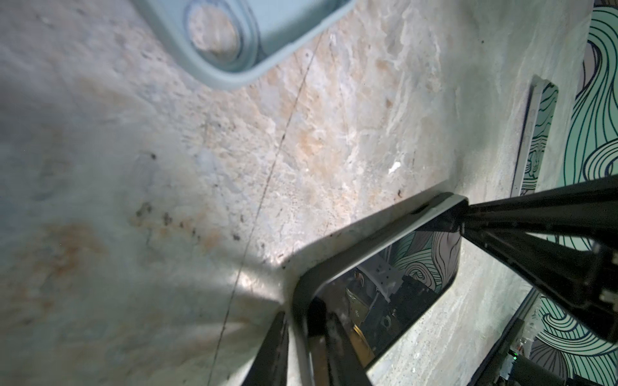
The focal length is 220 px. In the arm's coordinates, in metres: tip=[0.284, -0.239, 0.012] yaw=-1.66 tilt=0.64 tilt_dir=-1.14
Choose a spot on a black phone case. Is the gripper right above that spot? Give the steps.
Black phone case: at (306, 284)
Where the gripper would land: (302, 324)
Gap right in the image ≈ 0.003 m
Gap up in the image ≈ 0.015 m
Image right, in the arm's axes = (cos(yaw), sin(yaw)) = (cos(-1.66), sin(-1.66)) = (-0.089, -0.996)
Image up, in the arm's axes = (-sin(yaw), cos(yaw)) = (0.996, -0.089)
Move = gap right × image right + gap up × image up = 0.003 × (-0.089, -0.996) + 0.015 × (0.996, -0.089) = (0.015, -0.004) m
Target = tip + move = (0.284, -0.239) + (0.015, -0.004) = (0.299, -0.243) m
Distance to move = √(0.015² + (-0.004)²) = 0.016 m
Lined up (within 0.02 m)? 0.016 < 0.02, so yes
